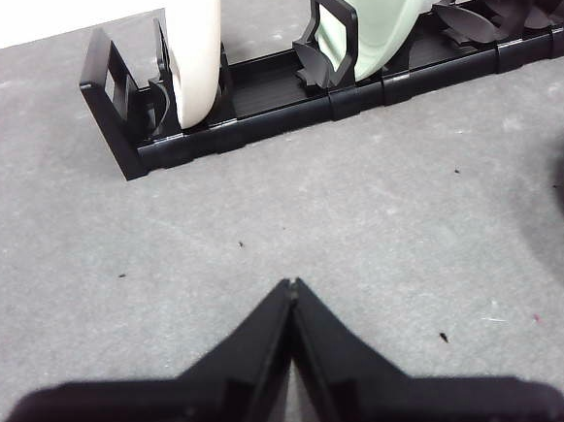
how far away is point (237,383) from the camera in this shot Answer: 2.5 inches
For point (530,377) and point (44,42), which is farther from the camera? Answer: point (44,42)
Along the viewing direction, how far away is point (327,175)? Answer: 12.0 inches
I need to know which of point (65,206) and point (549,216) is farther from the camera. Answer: point (65,206)
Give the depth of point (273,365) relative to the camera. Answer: 3.6 inches
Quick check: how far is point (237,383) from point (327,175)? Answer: 9.8 inches
